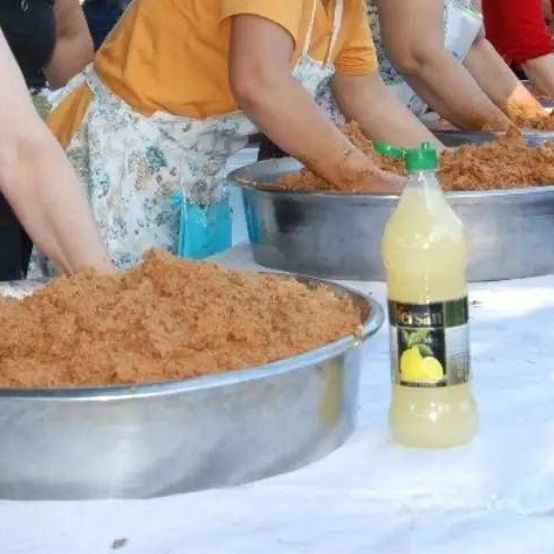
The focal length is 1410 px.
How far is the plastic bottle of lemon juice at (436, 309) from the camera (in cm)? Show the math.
Opposite edges: (425, 172), (434, 448)
Real size ≈ 28.9 cm
Size in the image = sqrt((434 - 425)^2 + (448 - 172)^2) = 276 px
Depth = focal length * real size / size in the image = 1410 * 28.9 / 276 = 147.6 cm
